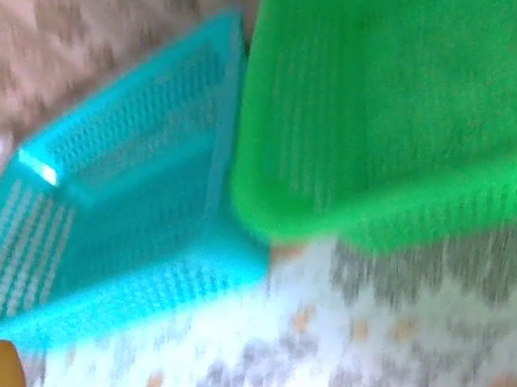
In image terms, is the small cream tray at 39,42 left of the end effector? small cream tray not found
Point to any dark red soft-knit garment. not visible
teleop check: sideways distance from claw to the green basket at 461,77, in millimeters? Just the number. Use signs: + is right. 147
